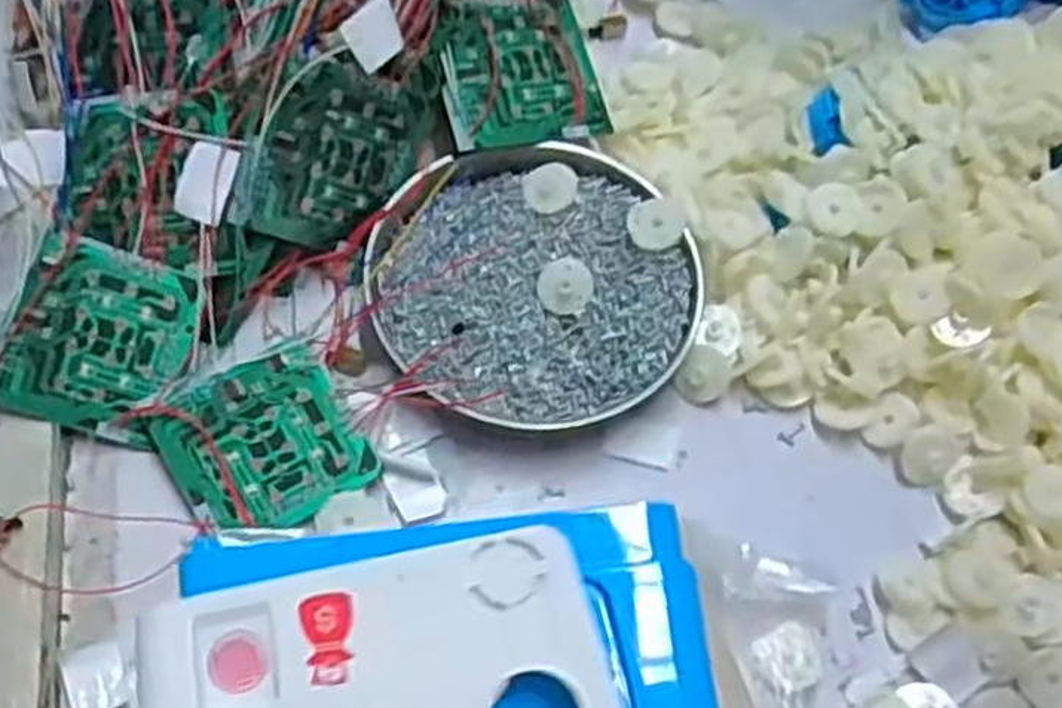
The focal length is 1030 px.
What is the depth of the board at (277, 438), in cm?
40.4
